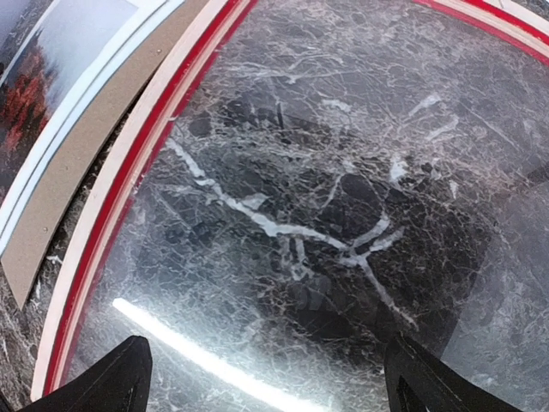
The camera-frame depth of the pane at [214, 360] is 5.7 inches.
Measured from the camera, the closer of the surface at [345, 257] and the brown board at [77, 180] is the surface at [345, 257].
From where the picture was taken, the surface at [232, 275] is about 5.9 inches away.
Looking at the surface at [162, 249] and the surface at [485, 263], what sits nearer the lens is the surface at [485, 263].
